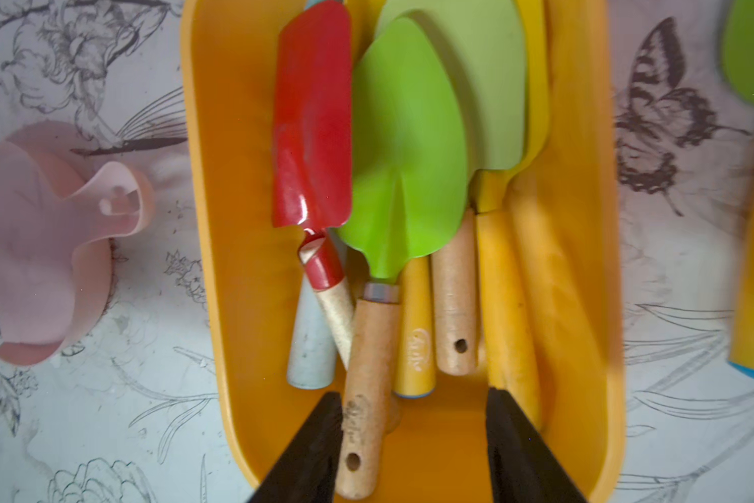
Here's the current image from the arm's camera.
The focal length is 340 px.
If sunlight bounced off a mirror at the pink dustpan @ [42, 220] and landed on the wooden handle @ [455, 269], which way in the frame would the reflected light travel, left or right?
A. left
B. right

B.

If the gripper moved sideways into the pink dustpan @ [42, 220], which side of the gripper, left or right, would trail behind the contact, as the camera sees it?
A. left
B. right

B.

